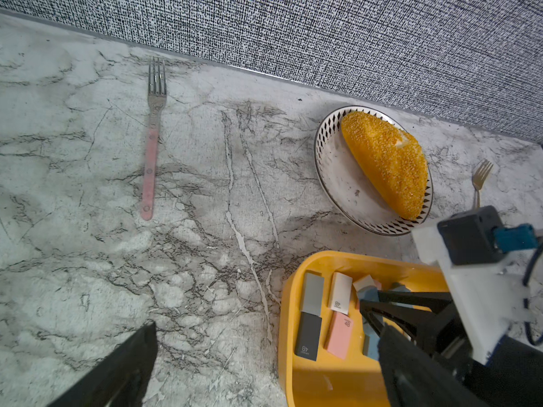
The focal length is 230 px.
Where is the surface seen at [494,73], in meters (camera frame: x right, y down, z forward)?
(0.411, -0.226, 0.441)

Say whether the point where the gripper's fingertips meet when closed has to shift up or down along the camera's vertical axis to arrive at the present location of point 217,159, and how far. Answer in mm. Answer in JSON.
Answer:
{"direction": "up", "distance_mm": 108}

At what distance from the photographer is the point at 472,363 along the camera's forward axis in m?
0.156

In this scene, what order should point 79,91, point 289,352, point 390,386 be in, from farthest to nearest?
point 79,91 > point 289,352 > point 390,386

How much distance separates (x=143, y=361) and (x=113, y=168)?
0.252 meters

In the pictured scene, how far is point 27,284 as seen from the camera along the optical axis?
209 mm

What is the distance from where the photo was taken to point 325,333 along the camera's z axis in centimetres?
27.5

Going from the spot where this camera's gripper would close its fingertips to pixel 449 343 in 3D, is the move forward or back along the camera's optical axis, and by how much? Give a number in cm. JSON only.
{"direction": "forward", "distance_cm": 6.9}

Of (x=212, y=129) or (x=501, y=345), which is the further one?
(x=212, y=129)

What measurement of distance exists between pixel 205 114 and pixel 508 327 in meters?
0.368

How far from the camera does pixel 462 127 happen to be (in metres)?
0.499

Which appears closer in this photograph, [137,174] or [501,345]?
[501,345]

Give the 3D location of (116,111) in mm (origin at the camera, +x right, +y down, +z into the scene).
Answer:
(-202, -112, 290)

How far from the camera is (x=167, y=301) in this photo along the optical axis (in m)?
0.240

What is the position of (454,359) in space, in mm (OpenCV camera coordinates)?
(121, 97, 154)

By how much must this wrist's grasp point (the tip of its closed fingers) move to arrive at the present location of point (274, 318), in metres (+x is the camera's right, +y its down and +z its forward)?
(0.006, 0.075, 0.172)

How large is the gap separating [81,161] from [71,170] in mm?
13

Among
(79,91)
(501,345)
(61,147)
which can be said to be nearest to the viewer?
(501,345)

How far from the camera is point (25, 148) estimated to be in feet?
0.805

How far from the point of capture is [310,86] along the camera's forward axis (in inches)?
16.11

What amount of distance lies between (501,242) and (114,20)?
0.500 m

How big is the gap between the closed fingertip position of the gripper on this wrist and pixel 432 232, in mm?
140

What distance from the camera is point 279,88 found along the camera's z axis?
1.267 ft

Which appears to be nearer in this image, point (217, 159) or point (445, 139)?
point (217, 159)

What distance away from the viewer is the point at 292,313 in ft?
0.704

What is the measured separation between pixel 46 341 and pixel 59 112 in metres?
0.239

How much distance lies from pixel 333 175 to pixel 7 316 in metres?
0.393
